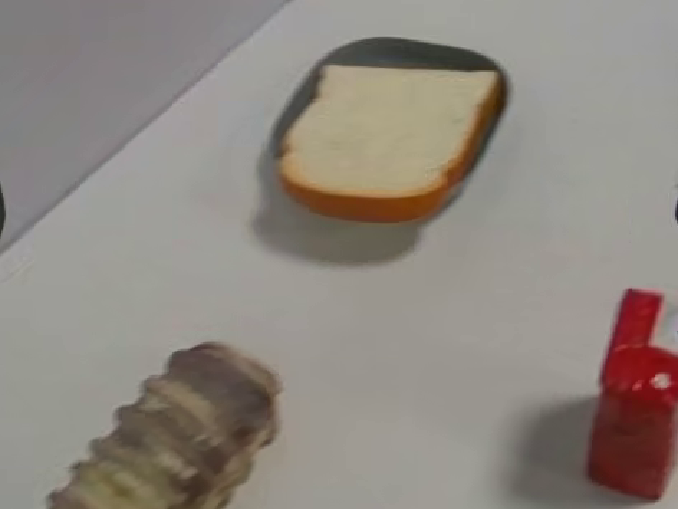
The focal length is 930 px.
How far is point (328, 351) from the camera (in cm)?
49.2
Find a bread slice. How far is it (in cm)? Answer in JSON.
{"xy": [375, 151], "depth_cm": 51.8}
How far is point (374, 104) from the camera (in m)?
0.557
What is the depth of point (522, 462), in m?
0.428
